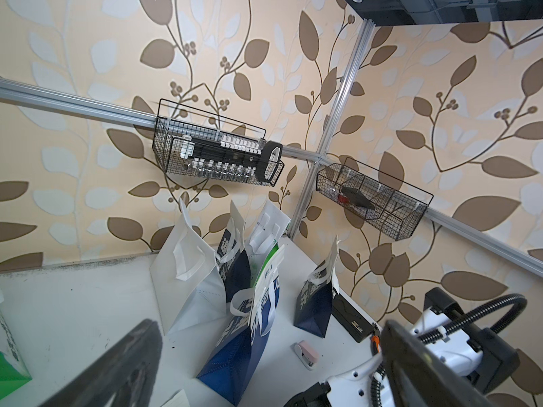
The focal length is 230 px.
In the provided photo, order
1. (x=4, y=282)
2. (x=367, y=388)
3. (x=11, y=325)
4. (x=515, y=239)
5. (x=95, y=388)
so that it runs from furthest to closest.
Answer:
(x=515, y=239), (x=4, y=282), (x=11, y=325), (x=367, y=388), (x=95, y=388)

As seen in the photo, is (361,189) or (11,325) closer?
(11,325)

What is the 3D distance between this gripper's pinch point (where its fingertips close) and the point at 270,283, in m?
0.45

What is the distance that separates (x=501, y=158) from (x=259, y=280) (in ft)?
2.40

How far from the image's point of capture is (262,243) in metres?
0.76

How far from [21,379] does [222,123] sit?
0.69m

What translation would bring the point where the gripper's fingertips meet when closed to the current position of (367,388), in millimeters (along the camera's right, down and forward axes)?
(119, 163, 186)

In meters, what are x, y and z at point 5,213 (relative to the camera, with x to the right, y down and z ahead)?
(-0.624, 0.021, 0.530)

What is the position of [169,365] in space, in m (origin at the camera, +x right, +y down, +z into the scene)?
(-0.221, 0.330, 0.494)

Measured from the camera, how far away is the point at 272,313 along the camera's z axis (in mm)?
562

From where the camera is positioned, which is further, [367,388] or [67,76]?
[67,76]

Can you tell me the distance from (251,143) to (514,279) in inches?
31.45

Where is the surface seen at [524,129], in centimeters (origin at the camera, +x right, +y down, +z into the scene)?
(66.3, -18.3, 60.0)

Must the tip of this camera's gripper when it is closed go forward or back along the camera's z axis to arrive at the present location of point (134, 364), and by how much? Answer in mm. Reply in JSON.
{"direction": "back", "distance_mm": 17}

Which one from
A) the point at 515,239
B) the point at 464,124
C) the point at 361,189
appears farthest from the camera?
the point at 361,189

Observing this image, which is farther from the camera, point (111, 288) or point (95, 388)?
point (111, 288)

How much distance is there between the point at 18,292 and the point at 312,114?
1040 mm

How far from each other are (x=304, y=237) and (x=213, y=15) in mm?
919

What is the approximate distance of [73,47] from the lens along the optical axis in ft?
1.58

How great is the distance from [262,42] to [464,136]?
0.68 metres

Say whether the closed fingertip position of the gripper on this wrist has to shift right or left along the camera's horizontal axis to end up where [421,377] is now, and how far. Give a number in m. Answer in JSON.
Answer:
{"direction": "right", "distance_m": 0.047}

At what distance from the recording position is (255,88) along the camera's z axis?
0.77 metres

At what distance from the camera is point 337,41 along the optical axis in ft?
2.90

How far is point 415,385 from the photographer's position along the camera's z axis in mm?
75

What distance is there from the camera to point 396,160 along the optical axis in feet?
2.77

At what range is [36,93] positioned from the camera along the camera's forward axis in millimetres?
469

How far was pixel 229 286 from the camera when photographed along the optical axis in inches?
26.10
